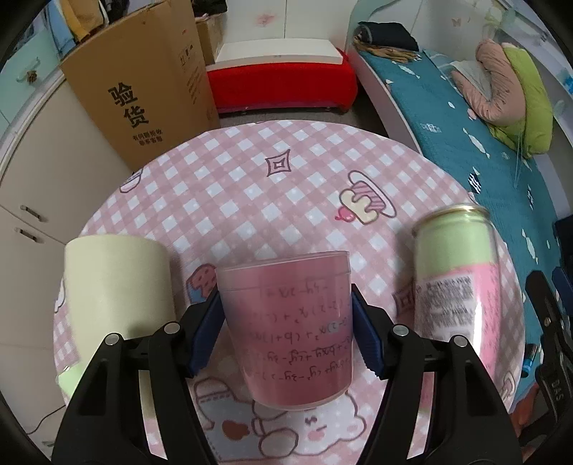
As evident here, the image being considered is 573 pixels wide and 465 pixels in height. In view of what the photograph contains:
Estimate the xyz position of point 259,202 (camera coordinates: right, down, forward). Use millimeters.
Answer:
(-22, -23, 176)

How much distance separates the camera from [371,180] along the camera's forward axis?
186 mm

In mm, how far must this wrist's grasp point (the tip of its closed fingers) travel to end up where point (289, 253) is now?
36

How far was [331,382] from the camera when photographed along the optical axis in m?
0.077

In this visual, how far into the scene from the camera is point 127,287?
8.8 cm

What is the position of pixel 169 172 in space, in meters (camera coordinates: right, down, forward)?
(-0.114, -0.056, 0.187)

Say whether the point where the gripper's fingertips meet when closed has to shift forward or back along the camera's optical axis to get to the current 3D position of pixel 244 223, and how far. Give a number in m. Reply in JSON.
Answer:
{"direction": "forward", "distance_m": 0.039}

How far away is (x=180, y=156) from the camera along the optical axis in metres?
0.194

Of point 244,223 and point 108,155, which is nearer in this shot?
point 244,223

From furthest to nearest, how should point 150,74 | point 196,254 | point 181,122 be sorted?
point 181,122
point 150,74
point 196,254

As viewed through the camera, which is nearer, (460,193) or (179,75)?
(460,193)

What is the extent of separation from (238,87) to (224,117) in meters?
0.259

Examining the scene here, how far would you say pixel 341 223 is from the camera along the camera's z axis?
0.560 ft

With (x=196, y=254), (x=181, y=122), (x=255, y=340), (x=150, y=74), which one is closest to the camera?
(x=255, y=340)

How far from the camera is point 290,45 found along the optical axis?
881 mm

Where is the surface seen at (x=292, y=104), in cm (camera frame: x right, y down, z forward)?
(3.0, -69.8, 107.8)

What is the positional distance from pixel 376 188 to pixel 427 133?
0.669 m

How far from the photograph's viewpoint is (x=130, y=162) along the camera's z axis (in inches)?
33.38

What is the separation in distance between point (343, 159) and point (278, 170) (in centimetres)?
6.2

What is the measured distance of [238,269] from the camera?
0.277ft

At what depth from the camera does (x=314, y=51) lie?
85.5 cm

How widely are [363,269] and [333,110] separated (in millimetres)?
1295

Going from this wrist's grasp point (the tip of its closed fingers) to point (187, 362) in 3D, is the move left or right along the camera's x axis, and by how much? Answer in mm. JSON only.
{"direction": "left", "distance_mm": 33}

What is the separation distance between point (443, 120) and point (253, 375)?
3.333 ft

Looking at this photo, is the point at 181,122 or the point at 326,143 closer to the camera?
the point at 326,143

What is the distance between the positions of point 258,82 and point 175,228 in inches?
41.34

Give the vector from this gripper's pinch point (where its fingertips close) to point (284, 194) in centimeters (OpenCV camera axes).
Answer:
(-0.2, -6.4, 4.8)
